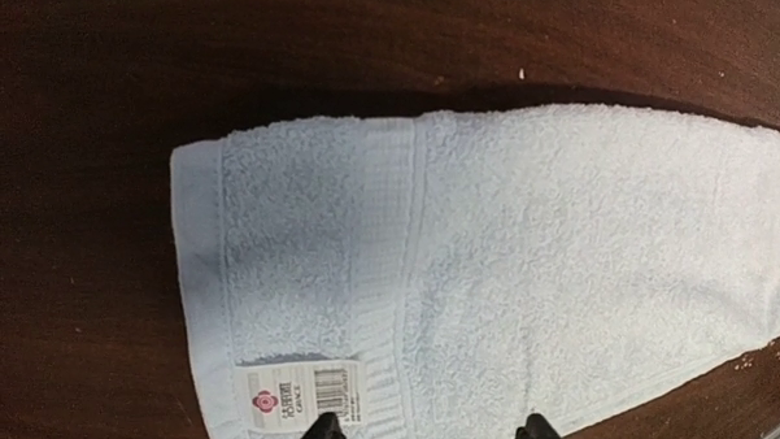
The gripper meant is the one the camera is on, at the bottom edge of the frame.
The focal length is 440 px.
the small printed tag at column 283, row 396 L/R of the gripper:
left
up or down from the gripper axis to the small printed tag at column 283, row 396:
down
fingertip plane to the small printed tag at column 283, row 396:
0.044 m
